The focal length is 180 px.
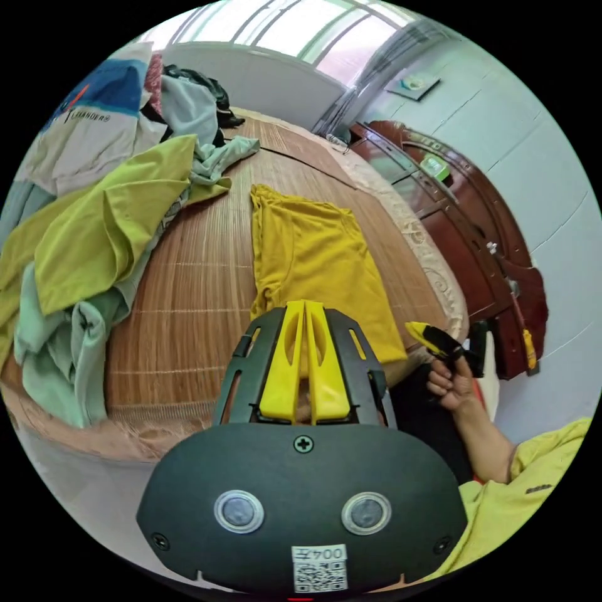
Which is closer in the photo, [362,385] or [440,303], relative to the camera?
[362,385]

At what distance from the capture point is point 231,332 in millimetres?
213

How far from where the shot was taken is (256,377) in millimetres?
72

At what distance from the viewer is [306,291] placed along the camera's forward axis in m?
0.284

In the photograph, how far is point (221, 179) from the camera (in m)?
0.300

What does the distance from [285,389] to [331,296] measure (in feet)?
0.830

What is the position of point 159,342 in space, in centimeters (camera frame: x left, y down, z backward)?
(17.0, 4.2, -16.3)

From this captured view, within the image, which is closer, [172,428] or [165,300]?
[172,428]

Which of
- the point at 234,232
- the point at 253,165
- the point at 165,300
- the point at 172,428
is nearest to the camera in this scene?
the point at 172,428

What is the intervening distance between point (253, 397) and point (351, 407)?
4.0cm

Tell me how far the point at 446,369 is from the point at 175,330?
1.343 feet

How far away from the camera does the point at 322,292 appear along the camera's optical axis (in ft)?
0.992

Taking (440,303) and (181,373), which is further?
(440,303)

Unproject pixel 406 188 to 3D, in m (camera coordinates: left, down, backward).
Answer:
(-0.702, -0.823, -0.939)

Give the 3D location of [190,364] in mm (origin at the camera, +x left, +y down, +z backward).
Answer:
(131, 66, -172)

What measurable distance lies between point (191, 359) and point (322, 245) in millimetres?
317

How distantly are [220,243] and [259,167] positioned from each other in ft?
1.229

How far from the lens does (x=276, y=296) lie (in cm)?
24.4

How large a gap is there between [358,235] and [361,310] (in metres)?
0.249

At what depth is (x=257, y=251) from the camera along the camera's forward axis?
283 millimetres

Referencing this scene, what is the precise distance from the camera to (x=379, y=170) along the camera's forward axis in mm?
1085

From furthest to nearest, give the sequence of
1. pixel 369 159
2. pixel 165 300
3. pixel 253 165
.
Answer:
pixel 369 159 → pixel 253 165 → pixel 165 300

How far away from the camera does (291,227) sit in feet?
1.093
